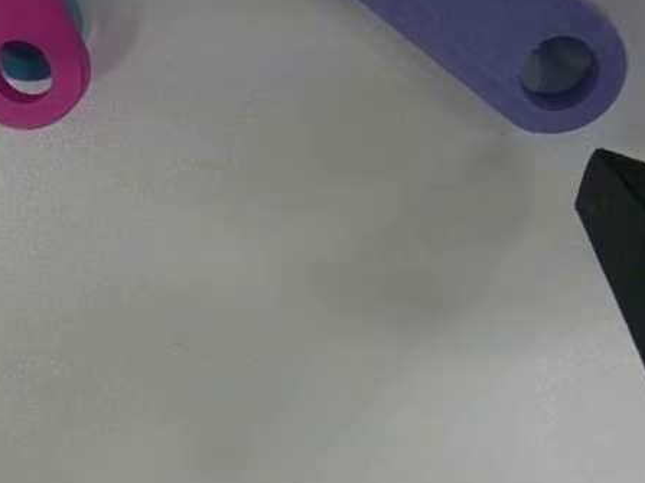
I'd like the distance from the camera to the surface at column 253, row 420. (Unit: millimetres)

Its depth is about 171 millimetres.

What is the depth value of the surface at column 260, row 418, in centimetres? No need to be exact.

About 17 centimetres.

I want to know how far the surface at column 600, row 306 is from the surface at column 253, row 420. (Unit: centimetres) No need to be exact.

About 6 centimetres.

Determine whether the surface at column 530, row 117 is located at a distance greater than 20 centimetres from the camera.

Nope

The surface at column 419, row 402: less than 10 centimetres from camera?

Nope

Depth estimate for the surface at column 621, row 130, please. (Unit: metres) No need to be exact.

Depth: 0.14 metres.

